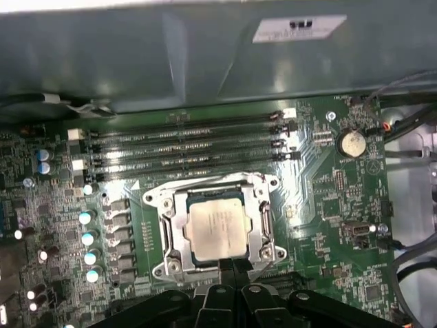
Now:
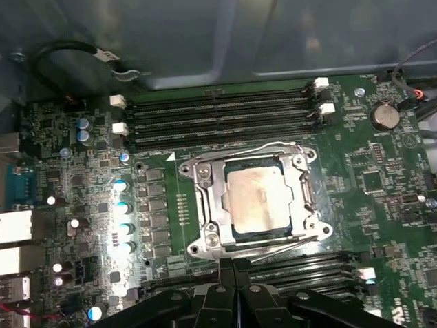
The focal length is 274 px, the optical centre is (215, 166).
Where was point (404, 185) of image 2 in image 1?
[360, 210]
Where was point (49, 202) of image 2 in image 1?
[16, 236]
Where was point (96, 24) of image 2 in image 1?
[37, 82]
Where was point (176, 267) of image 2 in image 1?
[142, 287]
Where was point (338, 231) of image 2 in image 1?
[292, 254]
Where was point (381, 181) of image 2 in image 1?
[339, 207]
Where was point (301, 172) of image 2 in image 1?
[261, 203]
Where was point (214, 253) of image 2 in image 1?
[176, 276]
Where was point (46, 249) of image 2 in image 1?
[20, 274]
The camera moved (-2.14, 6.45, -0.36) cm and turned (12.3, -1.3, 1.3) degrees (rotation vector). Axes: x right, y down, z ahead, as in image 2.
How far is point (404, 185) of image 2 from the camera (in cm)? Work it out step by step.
Same point in image 1: (360, 210)
Lens distortion: small
Corrected for the turn = (360, 210) rotated by (-12.3, 1.3, -1.3) degrees = (379, 271)
Parallax in y = 271 - 185 = 86 px
Pixels from centre = 271 - 166 = 105 px
Depth = (focal length * move down - pixels from centre * move ahead) / parallax = (274 * 6.45 - 105 * (-0.36)) / 86 = (1767.3 - (-37.8)) / 86 = 1805.1 / 86 = 21.0 cm
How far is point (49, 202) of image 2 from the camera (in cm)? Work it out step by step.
Same point in image 1: (16, 236)
Lens distortion: small
Corrected for the turn = (16, 236) rotated by (-12.3, 1.3, -1.3) degrees = (11, 306)
Parallax in y = 306 - 202 = 104 px
Pixels from centre = 306 - 166 = 140 px
Depth = (focal length * move down - pixels from centre * move ahead) / parallax = (274 * 6.45 - 140 * (-0.36)) / 104 = (1767.3 - (-50.4)) / 104 = 1817.7 / 104 = 17.5 cm
